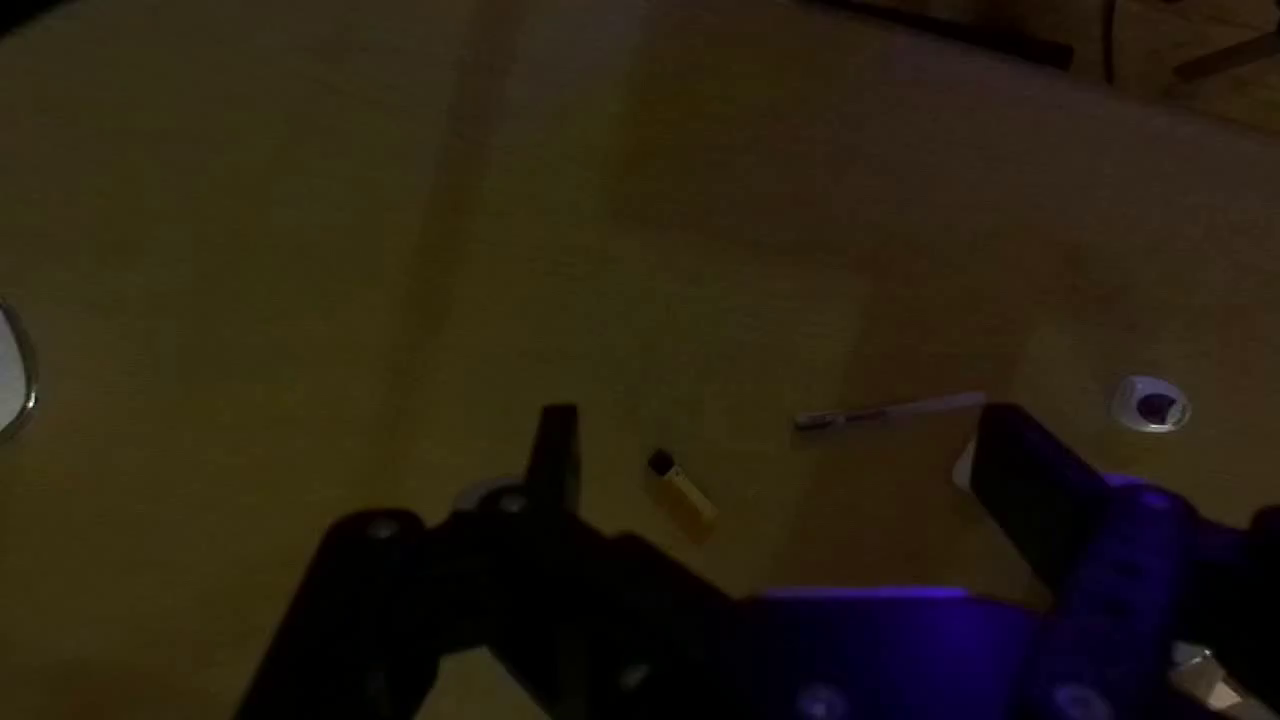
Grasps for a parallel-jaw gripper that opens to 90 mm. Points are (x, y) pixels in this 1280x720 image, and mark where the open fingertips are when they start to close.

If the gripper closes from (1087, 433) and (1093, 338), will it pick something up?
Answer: No

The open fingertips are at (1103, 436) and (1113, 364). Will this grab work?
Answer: No

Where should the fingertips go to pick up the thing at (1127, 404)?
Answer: [[1121, 439], [1165, 367]]

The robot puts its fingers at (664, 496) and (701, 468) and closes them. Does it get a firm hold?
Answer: Yes

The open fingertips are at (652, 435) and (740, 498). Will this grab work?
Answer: No

